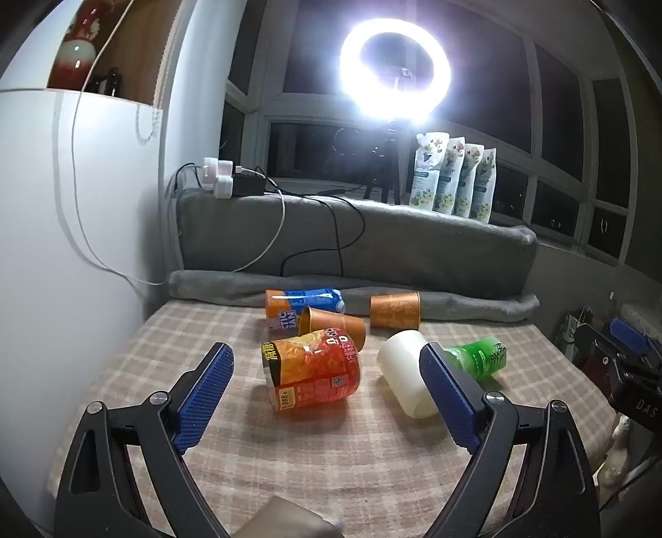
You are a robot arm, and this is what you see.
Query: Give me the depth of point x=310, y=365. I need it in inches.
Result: 9.6 inches.
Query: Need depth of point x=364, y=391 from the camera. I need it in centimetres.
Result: 30.1 centimetres.
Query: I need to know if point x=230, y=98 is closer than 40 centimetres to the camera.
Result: No.
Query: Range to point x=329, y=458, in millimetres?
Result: 206 millimetres.
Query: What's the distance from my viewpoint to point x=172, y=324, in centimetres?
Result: 37.4 centimetres.
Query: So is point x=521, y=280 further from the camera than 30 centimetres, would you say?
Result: Yes.
